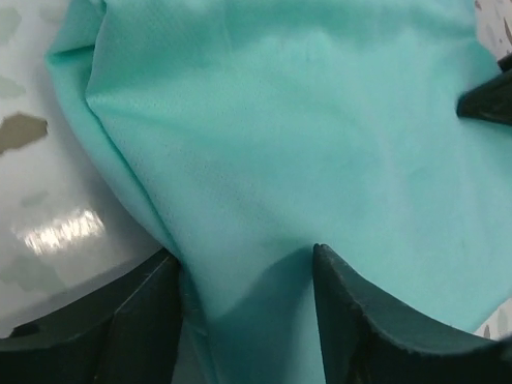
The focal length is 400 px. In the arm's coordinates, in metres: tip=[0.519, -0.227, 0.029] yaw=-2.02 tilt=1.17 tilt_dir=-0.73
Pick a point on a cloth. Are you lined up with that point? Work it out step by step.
Cloth: at (260, 101)
Spot straight below the gripper: (250, 252)
Gap right in the picture ≈ 0.004 m
Gap up in the picture ≈ 0.061 m
Picture right, in the arm's axes = (cos(yaw), sin(yaw)) = (cos(-2.02), sin(-2.02)) = (-0.434, -0.901)
Picture up, in the arm's axes = (-sin(yaw), cos(yaw)) = (0.901, -0.434)
Move = gap right · picture right + gap up · picture up = 0.004 · (-0.434, -0.901) + 0.061 · (0.901, -0.434) = (0.053, -0.030) m
Target = tip + move = (0.519, -0.227) + (0.053, -0.030) = (0.572, -0.257) m
Distance to move = √(0.053² + (-0.030)²) = 0.061 m
Lined up (within 0.02 m)? 0.061 ≥ 0.02, so no
